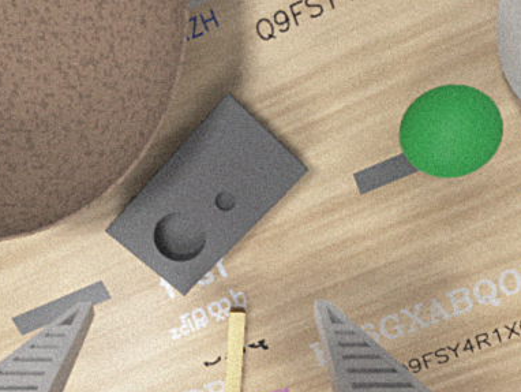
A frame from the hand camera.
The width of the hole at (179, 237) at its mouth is 2.4 cm.
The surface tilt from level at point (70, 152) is 41 degrees.
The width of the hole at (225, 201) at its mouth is 0.9 cm.
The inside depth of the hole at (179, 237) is 0.9 cm.
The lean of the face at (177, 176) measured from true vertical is 90 degrees.
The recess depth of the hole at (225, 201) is 0.4 cm.
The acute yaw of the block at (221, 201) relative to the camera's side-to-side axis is 46 degrees.
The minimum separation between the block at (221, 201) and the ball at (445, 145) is 4.1 cm.
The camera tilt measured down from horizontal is 74 degrees.
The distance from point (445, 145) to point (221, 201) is 9.6 cm.
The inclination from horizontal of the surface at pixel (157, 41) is 47 degrees.
